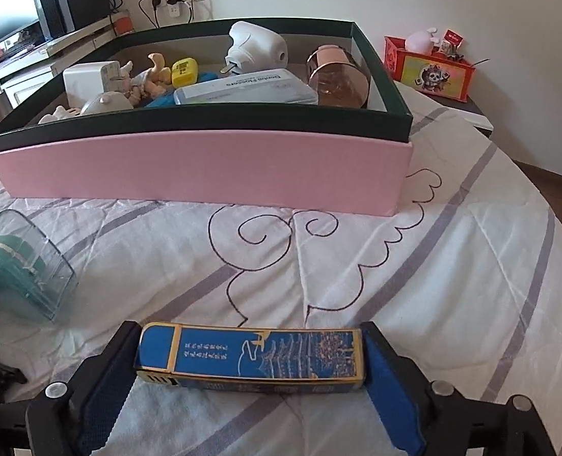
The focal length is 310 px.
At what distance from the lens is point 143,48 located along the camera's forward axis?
12.02 inches

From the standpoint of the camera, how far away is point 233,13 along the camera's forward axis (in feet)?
3.473

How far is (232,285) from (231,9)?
1303 millimetres

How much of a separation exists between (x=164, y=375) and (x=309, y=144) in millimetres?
110

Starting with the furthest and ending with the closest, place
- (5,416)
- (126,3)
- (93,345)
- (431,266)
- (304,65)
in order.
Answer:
(126,3), (304,65), (431,266), (93,345), (5,416)

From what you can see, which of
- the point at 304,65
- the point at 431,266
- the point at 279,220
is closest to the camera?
the point at 431,266

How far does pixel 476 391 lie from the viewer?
96mm

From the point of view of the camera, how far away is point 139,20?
3.430ft

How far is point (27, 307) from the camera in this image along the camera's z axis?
99mm

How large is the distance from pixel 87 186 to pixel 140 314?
0.323ft

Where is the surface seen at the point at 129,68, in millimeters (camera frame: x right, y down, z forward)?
(-141, -156, 248)

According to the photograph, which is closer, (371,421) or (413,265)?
(371,421)

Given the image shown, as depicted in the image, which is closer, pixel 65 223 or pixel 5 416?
pixel 5 416

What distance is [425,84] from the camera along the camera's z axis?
99.8cm

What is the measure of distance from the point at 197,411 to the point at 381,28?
4.490 feet

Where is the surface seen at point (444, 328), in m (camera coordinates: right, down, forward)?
(0.071, 0.041, 0.116)

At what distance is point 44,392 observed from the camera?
5.6 centimetres

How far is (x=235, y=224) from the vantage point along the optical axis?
158 millimetres

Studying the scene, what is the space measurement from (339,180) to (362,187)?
0.039 feet

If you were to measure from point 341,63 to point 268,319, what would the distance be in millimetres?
179

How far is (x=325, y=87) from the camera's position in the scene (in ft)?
0.695

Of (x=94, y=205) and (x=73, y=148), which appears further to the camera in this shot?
(x=94, y=205)

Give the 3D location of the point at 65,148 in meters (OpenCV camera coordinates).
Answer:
(-0.123, -0.048, 0.147)
